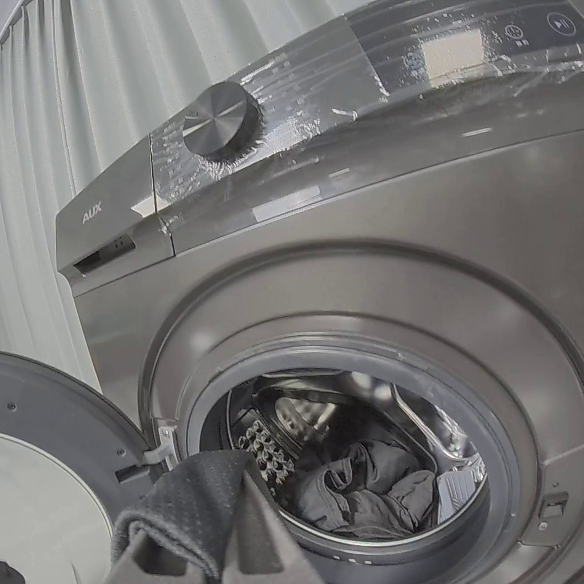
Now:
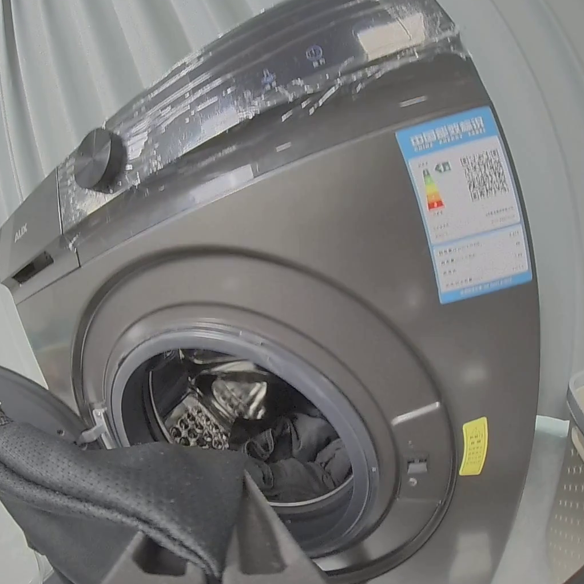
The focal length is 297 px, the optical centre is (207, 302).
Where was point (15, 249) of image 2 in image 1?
[82, 231]
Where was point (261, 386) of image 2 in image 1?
[330, 407]
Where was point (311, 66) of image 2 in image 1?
[514, 44]
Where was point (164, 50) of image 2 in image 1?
[238, 45]
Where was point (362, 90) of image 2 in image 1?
[564, 83]
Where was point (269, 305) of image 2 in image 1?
[442, 321]
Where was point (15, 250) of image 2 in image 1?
[82, 233]
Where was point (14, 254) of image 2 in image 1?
[81, 238]
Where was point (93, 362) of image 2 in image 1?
[170, 374]
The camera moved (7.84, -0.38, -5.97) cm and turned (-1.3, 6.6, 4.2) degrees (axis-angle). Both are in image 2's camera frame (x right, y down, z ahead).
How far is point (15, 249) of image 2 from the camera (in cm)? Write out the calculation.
Match in image 1: (82, 231)
Lens distortion: too large to triangulate
Estimated depth ≈ 36.9 cm
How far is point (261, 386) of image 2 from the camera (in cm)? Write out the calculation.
Match in image 1: (330, 407)
Lens distortion: too large to triangulate
Estimated depth ≈ 59.5 cm
